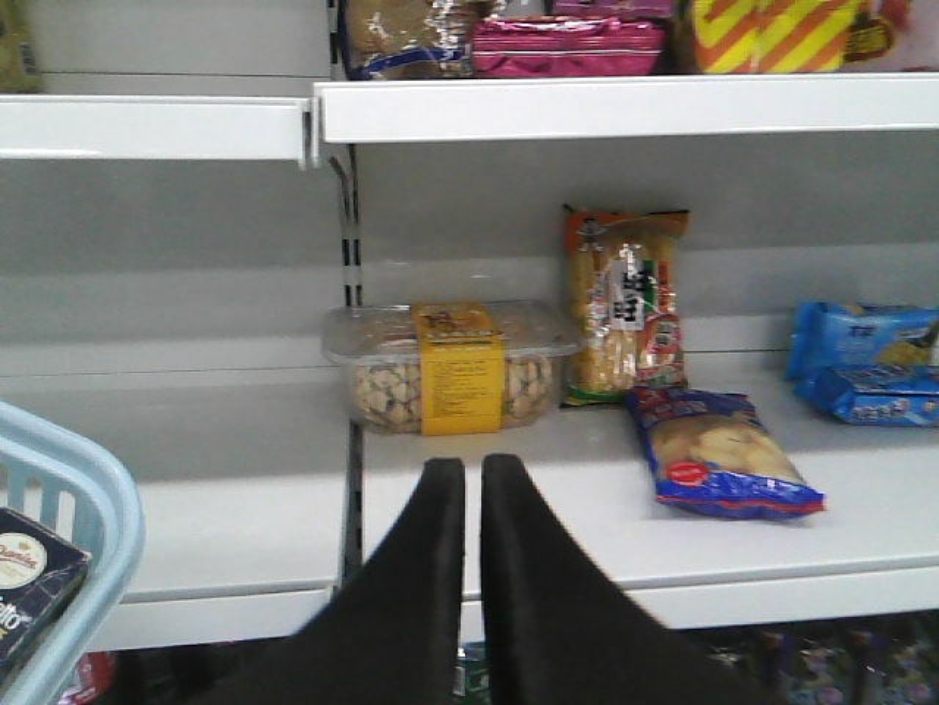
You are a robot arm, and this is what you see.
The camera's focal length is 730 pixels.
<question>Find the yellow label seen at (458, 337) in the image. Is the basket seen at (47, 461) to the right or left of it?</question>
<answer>left</answer>
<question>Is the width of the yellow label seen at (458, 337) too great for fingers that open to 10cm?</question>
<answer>No.</answer>
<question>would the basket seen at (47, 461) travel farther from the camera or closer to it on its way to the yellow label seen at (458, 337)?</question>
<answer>farther</answer>
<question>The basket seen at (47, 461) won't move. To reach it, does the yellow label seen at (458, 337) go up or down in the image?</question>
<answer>down</answer>
